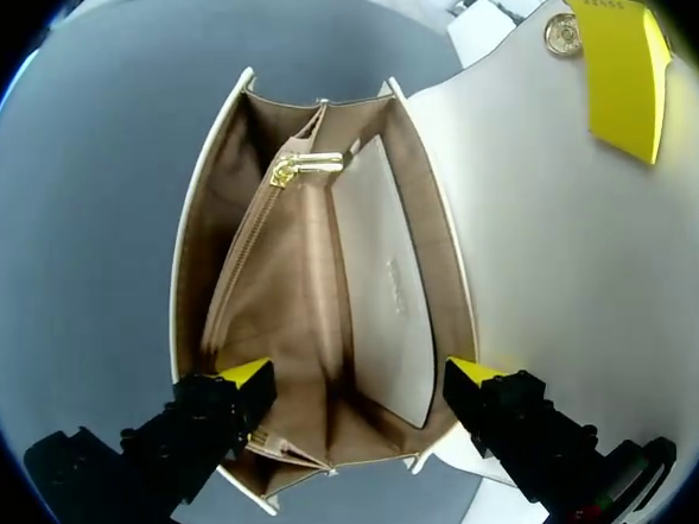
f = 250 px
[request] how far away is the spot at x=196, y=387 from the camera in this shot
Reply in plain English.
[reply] About 0.064 m.
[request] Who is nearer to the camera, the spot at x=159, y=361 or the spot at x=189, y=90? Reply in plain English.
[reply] That's the spot at x=159, y=361.
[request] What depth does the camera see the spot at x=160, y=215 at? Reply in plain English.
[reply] About 0.153 m.
